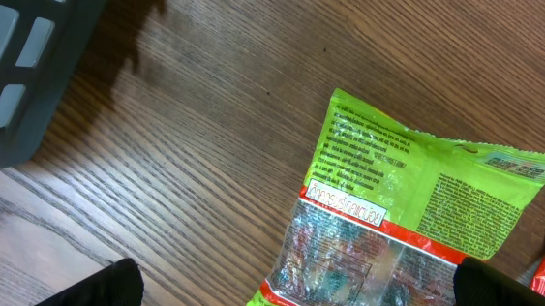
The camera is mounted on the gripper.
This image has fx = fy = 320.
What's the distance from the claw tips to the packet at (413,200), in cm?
Close to 11.8 cm.
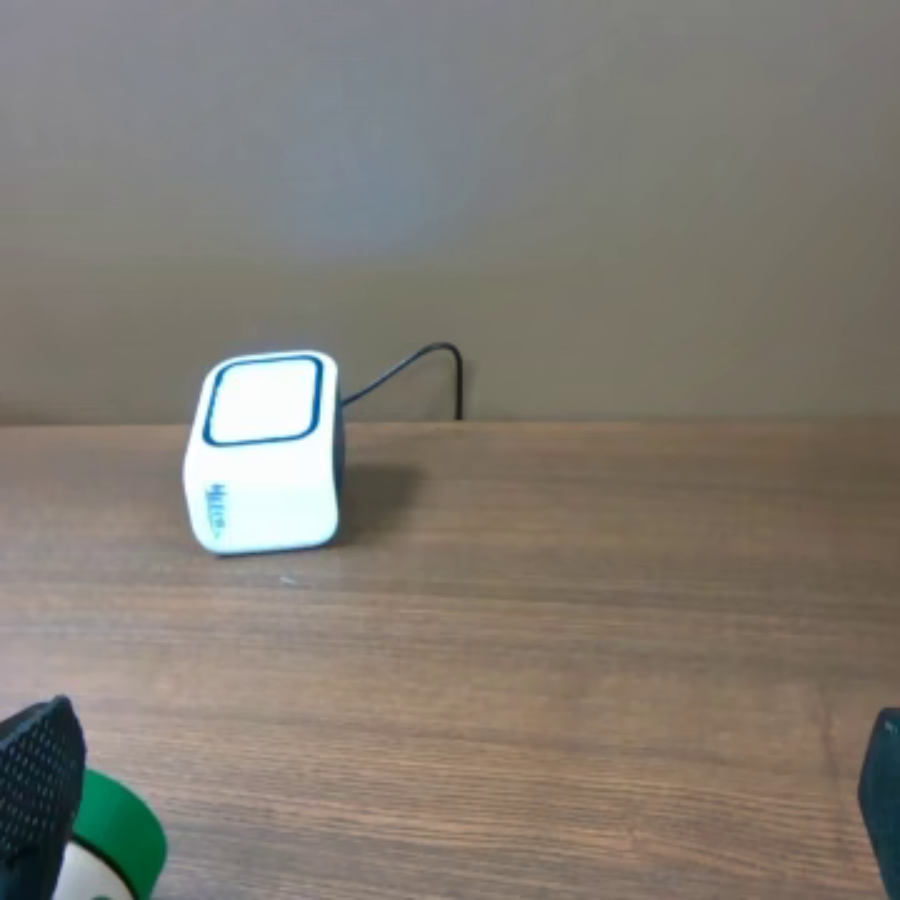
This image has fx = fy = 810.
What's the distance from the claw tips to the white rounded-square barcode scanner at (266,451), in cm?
Close to 40.7 cm.
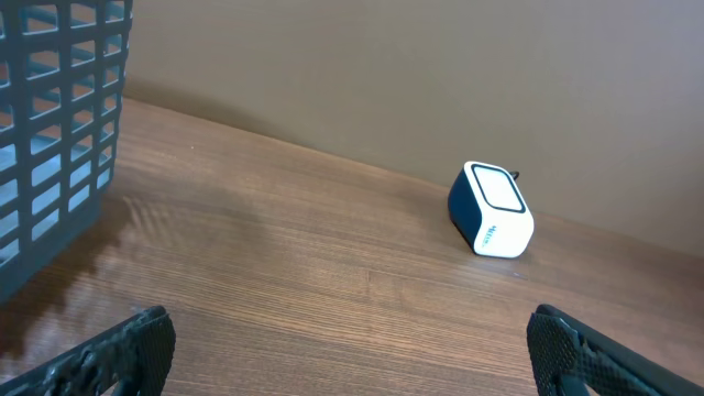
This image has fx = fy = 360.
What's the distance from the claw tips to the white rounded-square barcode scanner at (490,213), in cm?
Close to 41.5 cm.
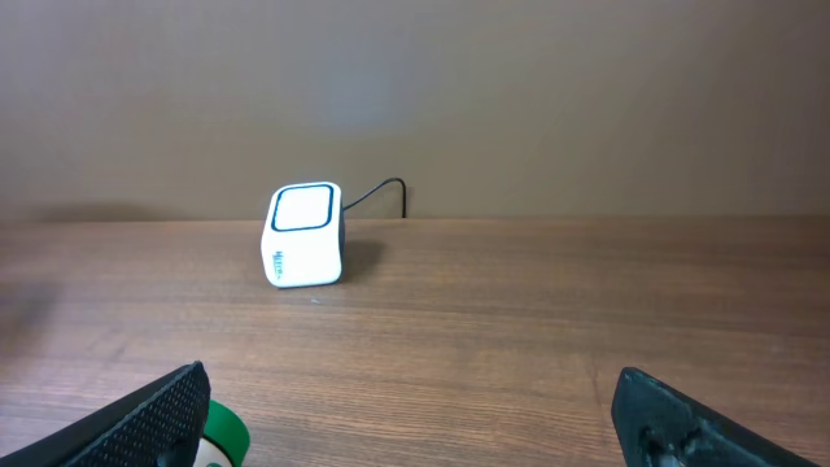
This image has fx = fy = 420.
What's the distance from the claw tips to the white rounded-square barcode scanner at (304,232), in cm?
Close to 40.9 cm.
